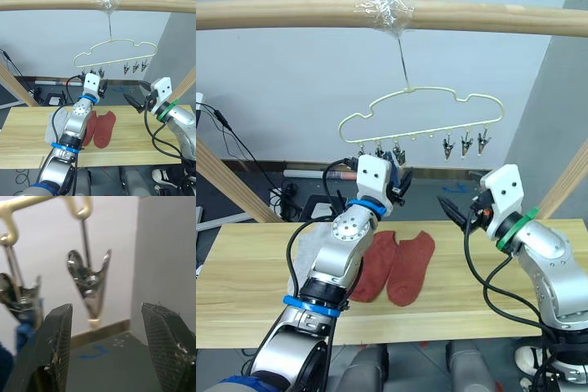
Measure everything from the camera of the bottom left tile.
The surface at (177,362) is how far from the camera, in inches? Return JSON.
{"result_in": 2.5}
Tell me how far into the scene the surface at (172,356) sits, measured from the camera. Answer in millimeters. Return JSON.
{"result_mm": 68}
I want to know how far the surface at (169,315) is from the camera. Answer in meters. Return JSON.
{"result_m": 0.080}
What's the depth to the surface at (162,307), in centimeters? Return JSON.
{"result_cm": 9.0}
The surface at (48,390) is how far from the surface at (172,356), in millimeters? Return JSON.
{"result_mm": 47}
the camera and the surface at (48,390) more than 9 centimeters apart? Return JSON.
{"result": false}
